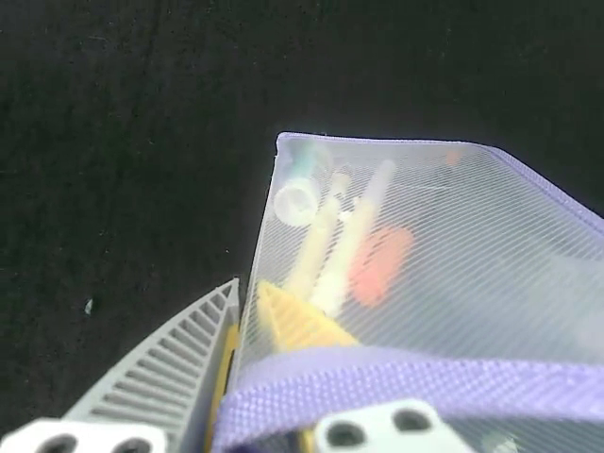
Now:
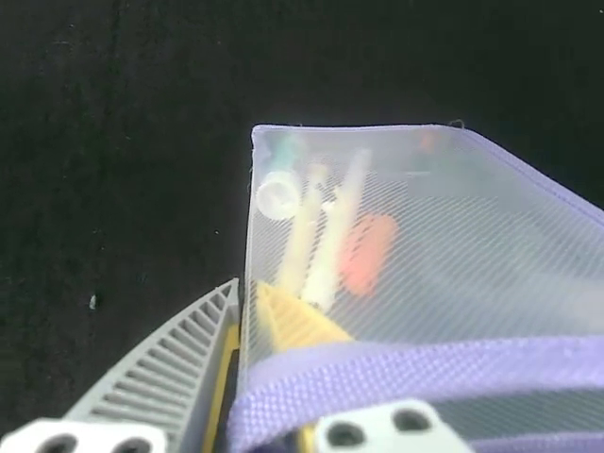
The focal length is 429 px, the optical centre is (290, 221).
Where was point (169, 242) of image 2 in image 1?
[177, 254]
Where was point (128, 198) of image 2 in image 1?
[142, 204]
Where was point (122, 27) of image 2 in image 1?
[161, 33]
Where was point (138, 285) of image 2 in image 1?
[138, 294]
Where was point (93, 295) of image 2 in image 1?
[90, 300]
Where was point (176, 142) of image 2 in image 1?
[199, 155]
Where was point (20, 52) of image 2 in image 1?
[52, 40]
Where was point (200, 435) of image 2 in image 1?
on the gripper
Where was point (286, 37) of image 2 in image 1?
[322, 68]
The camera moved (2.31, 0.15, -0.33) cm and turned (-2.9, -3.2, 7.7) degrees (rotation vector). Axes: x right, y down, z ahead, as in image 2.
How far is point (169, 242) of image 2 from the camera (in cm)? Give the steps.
In image 1: (177, 254)
Lens distortion: small
Without the rotation = (177, 254) rotated by (2.9, 3.2, -7.7) degrees = (206, 245)
Parallax in x = 206 - 169 = 37 px
Pixels from centre = 206 - 290 = -84 px
Depth = (focal length · move right - pixels from centre · move ahead) / parallax = (429 · 2.31 - (-84) · (-0.33)) / 37 = (990.99 - 27.72) / 37 = 963.27 / 37 = 26.0 cm
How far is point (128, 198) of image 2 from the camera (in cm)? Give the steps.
In image 1: (142, 204)
Lens distortion: small
Without the rotation = (142, 204) rotated by (2.9, 3.2, -7.7) degrees = (166, 201)
Parallax in x = 166 - 128 = 38 px
Pixels from centre = 166 - 290 = -124 px
Depth = (focal length · move right - pixels from centre · move ahead) / parallax = (429 · 2.31 - (-124) · (-0.33)) / 38 = (990.99 - 40.92) / 38 = 950.07 / 38 = 25.0 cm
